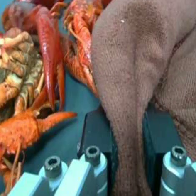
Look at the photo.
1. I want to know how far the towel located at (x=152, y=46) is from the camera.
Along the camera's viewing axis, the towel located at (x=152, y=46) is 124 mm out.
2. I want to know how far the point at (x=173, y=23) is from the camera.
Along the camera's viewing axis, the point at (x=173, y=23) is 133 mm out.
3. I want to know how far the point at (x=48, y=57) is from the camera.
Along the camera's viewing axis, the point at (x=48, y=57) is 151 mm out.
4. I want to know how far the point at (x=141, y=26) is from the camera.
Along the camera's viewing axis, the point at (x=141, y=26) is 124 mm out.
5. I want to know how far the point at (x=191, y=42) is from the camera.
Along the camera's viewing axis, the point at (x=191, y=42) is 160 mm out.
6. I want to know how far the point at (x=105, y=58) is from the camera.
Along the camera's viewing axis, the point at (x=105, y=58) is 118 mm out.
